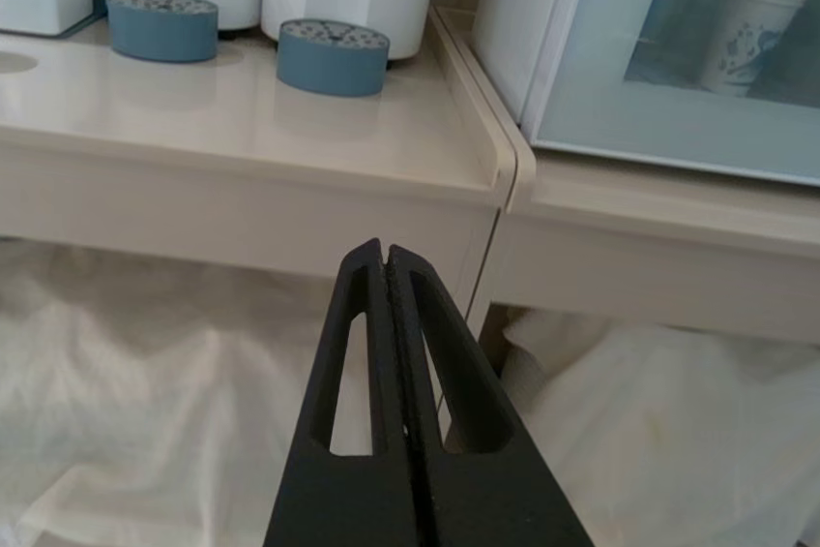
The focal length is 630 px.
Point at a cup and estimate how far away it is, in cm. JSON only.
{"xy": [750, 36], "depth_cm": 60.6}
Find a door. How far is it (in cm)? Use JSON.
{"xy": [677, 134], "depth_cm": 55.8}
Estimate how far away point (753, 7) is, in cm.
59.4
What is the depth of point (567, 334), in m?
0.758
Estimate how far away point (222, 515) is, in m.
0.767
